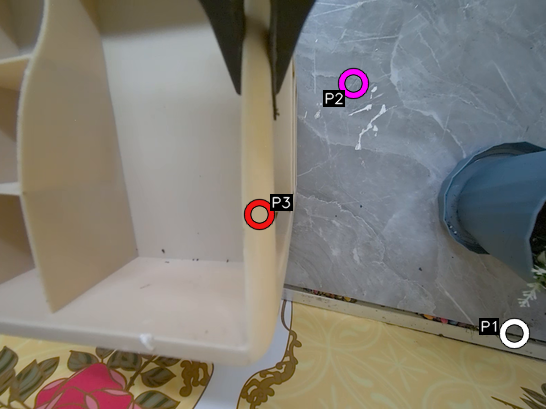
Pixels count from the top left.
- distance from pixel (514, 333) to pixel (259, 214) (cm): 47.5
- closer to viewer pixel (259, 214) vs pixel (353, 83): pixel (259, 214)
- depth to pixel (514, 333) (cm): 34.5
